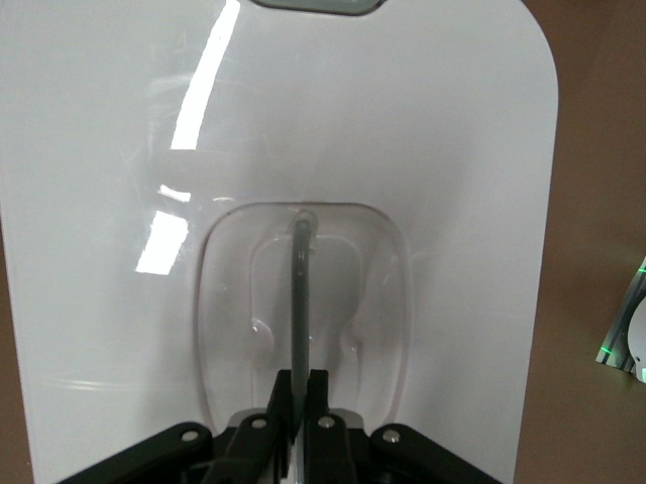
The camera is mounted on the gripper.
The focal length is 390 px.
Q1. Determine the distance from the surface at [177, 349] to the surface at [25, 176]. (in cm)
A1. Roughly 9.4cm in a straight line.

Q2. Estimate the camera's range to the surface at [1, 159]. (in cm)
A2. It's about 14.8cm away.

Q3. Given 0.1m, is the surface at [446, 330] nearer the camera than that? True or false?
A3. False

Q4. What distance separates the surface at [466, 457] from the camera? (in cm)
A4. Roughly 21.2cm from the viewpoint.

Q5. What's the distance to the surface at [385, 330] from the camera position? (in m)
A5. It's roughly 0.190m from the lens.

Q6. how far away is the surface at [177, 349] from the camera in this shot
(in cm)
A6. Roughly 18.0cm.

